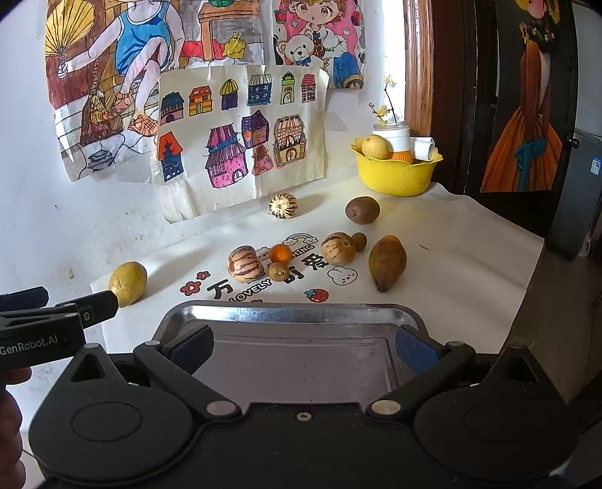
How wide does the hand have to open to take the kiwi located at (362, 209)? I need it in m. About 0.063 metres across.
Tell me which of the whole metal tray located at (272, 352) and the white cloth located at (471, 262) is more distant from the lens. The white cloth.
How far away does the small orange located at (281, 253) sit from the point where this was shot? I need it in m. Roughly 0.407 metres.
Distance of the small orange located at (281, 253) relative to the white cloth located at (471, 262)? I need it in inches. 12.0 inches or so.
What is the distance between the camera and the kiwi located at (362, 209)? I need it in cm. Estimated at 48.4 centimetres.
